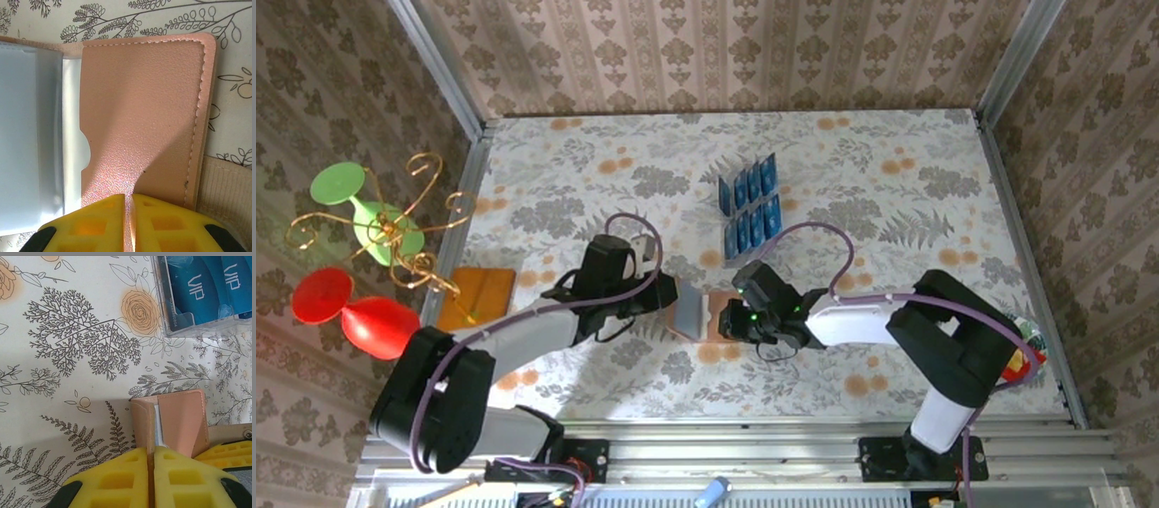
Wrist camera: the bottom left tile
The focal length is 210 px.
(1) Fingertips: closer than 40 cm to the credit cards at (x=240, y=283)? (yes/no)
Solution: Yes
